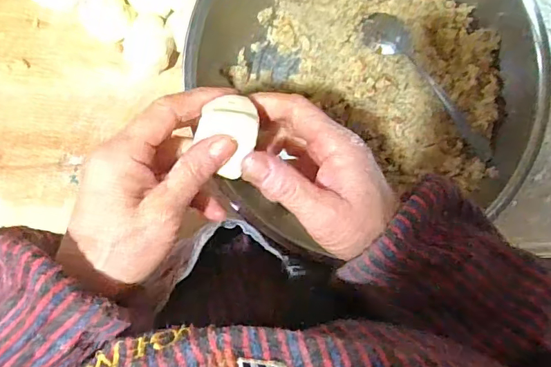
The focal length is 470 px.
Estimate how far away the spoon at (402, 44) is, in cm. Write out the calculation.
Edges: (362, 20), (492, 151)
True span parallel to the image plane: about 15.7 cm
Span in pixels = sqrt((492 - 362)^2 + (151 - 20)^2) = 185 px
Depth = focal length * true span / span in pixels = 470 * 15.7 / 185 = 39.9 cm
